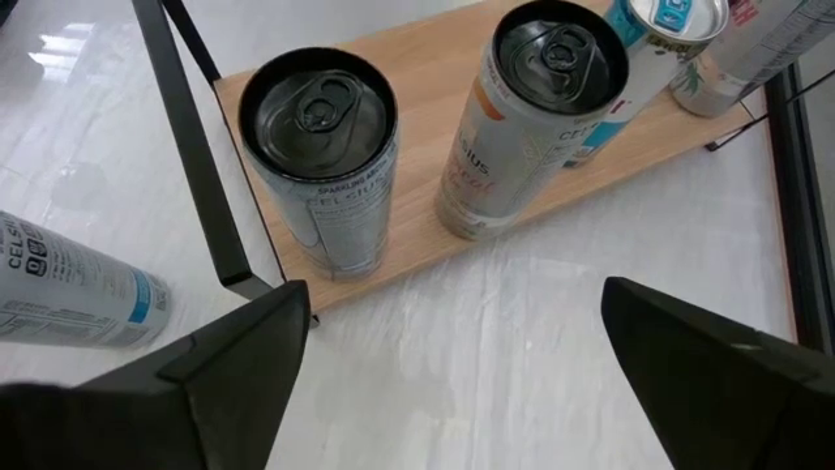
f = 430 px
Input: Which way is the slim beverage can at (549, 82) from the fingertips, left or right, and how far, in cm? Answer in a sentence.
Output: With respect to the gripper tips, the lateral displacement of the slim beverage can at (549, 82) is 4.0 centimeters right.
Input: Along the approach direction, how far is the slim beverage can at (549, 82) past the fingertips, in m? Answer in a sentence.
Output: To be level with the slim beverage can at (549, 82), the gripper must still advance 0.076 meters.
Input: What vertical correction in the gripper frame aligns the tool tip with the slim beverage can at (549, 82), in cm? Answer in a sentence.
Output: The gripper's vertical error to the slim beverage can at (549, 82), expressed in its own frame, is 5.4 centimeters up.
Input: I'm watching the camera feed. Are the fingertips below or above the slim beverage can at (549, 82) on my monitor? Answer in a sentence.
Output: In the picture, the fingertips are below the slim beverage can at (549, 82).
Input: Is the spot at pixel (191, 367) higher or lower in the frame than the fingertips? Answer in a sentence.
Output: In the frame, the spot at pixel (191, 367) appears lower than the fingertips.
